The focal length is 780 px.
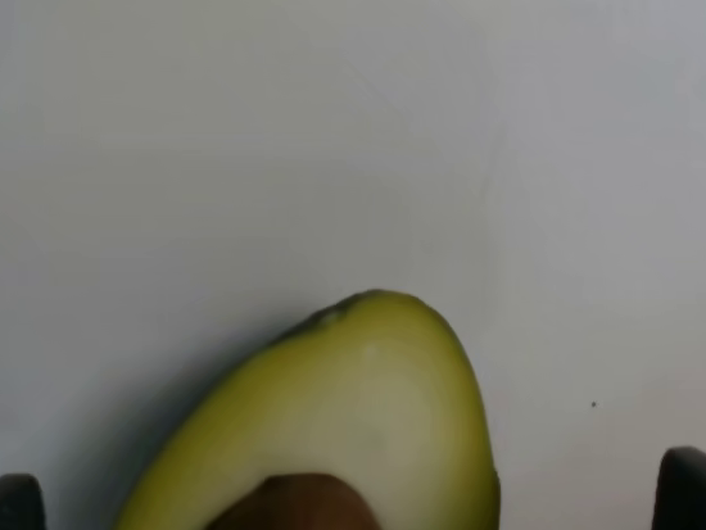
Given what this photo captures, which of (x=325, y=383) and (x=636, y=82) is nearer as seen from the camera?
(x=325, y=383)

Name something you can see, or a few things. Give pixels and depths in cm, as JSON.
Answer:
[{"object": "white table", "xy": [322, 112], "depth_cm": 13.4}]

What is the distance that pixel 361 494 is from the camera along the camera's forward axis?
4.62 inches

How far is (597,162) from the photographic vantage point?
0.148 metres

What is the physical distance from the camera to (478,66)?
13.7 cm

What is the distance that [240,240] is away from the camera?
0.459 feet

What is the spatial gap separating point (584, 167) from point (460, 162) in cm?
2.5

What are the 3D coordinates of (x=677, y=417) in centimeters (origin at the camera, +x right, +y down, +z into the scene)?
(7.2, 3.4, 17.5)

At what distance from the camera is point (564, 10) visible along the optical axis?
13.6 cm

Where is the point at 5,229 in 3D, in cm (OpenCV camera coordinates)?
(-5.8, -0.6, 13.2)

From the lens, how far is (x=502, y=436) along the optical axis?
0.549 feet

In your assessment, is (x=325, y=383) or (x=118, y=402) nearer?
(x=325, y=383)

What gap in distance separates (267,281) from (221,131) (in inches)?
1.14

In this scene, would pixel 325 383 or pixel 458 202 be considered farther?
pixel 458 202

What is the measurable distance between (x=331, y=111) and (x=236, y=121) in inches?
0.64

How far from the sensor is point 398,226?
5.70 inches

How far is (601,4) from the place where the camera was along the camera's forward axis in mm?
137

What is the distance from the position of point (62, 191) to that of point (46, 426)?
0.045m
